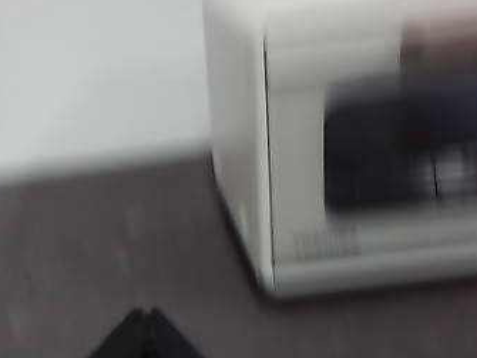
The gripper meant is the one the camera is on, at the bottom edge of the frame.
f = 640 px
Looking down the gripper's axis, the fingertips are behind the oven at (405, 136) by 26.6 centimeters.
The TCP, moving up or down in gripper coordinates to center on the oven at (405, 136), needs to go 2.7 centimeters down.
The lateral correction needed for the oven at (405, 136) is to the right.
